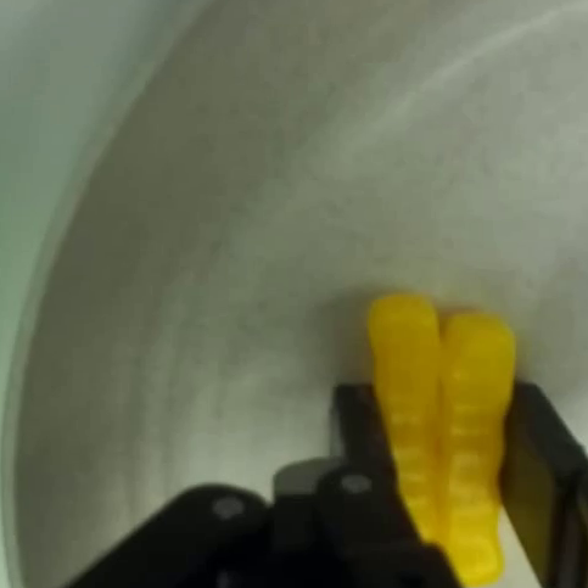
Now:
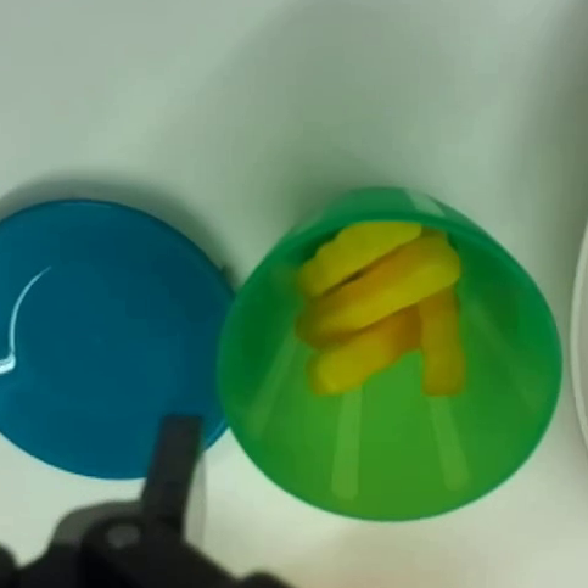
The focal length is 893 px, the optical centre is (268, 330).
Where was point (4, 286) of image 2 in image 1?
out of view
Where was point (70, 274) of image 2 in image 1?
out of view
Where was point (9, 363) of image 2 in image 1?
out of view
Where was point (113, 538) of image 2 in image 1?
on the gripper
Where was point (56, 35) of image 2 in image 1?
out of view
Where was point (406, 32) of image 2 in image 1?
out of view
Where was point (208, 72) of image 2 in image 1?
out of view
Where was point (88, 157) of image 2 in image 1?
out of view
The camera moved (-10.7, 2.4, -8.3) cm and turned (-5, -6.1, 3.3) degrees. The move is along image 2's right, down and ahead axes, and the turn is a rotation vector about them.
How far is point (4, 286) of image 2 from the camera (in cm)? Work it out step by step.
In image 1: out of view, so can't triangulate
Estimated depth ≈ 28.6 cm
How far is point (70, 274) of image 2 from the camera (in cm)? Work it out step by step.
In image 1: out of view, so can't triangulate
Estimated depth ≈ 28.2 cm
